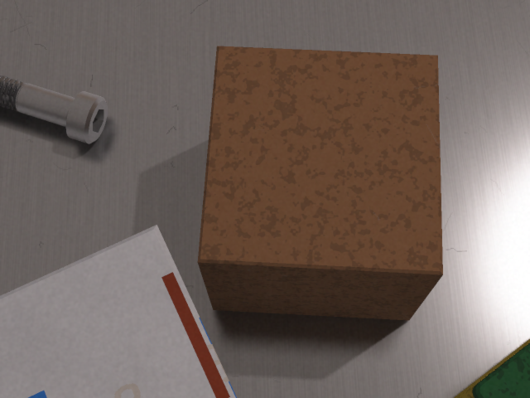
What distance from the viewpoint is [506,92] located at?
316 mm

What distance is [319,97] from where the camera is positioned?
0.246 metres

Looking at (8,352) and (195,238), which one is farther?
(195,238)

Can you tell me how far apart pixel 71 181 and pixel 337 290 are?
117 mm

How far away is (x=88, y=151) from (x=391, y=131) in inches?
4.97

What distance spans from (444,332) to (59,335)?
19.4 cm

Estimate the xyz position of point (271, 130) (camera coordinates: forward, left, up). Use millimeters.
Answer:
(242, -2, 21)

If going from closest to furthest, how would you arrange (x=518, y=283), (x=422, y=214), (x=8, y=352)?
(x=8, y=352), (x=422, y=214), (x=518, y=283)

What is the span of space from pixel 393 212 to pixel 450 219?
0.238ft

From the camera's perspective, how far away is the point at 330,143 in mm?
240

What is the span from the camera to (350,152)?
0.784 feet

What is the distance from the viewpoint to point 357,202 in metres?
0.233

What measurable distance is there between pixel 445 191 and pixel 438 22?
0.244 feet

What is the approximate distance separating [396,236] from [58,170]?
0.142 meters

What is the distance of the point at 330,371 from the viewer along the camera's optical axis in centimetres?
27.8

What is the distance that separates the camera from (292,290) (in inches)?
9.95

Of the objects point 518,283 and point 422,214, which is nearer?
point 422,214

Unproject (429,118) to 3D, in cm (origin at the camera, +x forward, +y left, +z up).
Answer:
(24.3, -5.0, 2.4)

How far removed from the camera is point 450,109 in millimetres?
313

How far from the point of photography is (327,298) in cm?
26.0

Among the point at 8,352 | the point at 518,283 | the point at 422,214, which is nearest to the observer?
the point at 8,352

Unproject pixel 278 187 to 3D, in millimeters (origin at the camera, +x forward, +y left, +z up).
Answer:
(235, -4, 3)

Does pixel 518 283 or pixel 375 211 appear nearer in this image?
pixel 375 211
